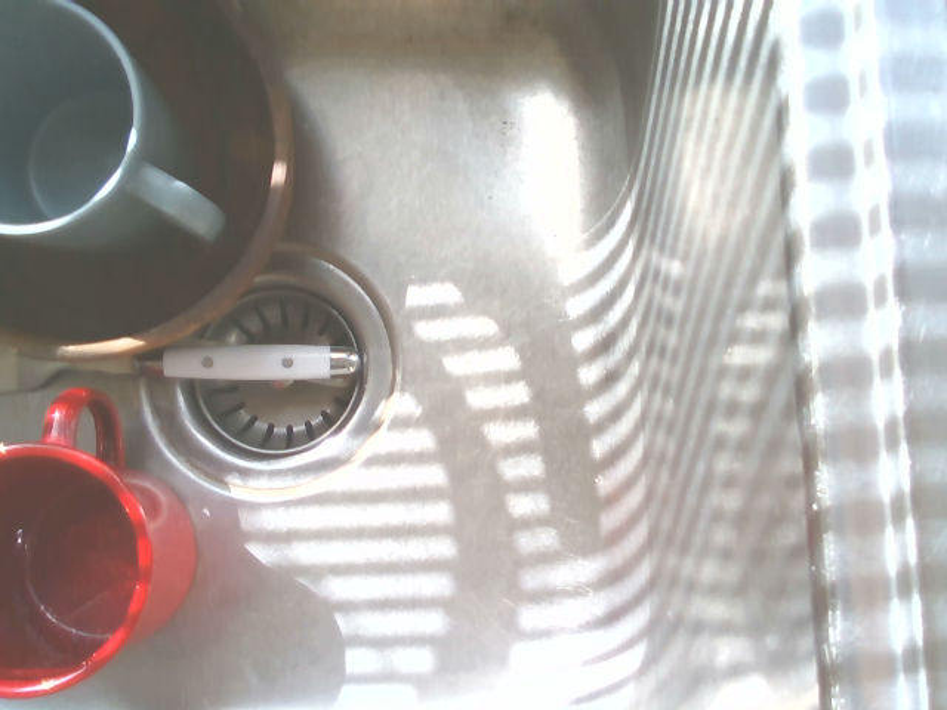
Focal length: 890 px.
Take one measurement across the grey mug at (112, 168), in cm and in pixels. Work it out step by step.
Real size ≈ 7.9 cm
Endpoints: (112, 33), (112, 247)
Size in pixels = 247 − 33 = 214 px
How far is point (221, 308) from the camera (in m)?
0.37
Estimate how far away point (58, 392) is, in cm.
40.9
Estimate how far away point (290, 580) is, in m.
0.40
